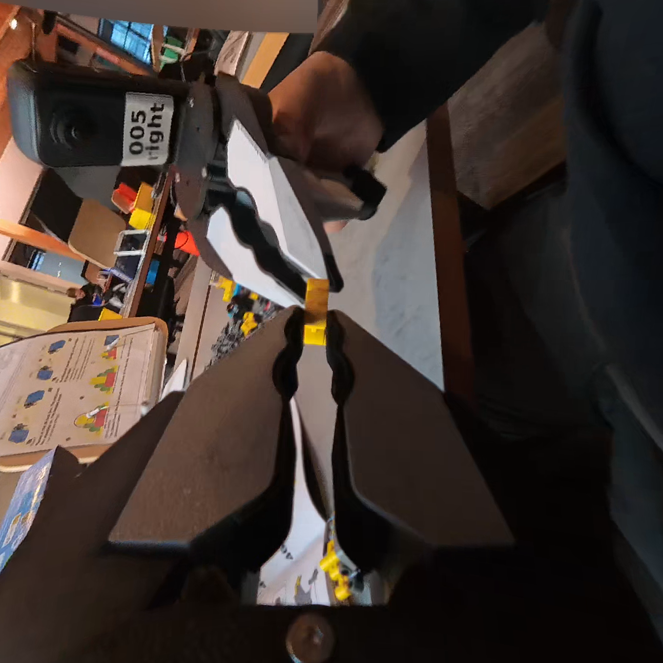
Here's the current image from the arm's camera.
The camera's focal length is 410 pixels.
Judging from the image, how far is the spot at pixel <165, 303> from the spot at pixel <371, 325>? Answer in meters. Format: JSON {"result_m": 2.25}
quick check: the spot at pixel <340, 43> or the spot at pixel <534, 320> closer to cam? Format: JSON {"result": "spot at pixel <340, 43>"}
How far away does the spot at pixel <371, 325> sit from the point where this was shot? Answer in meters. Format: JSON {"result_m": 0.33}
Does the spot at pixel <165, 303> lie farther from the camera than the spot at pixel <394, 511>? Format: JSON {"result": true}
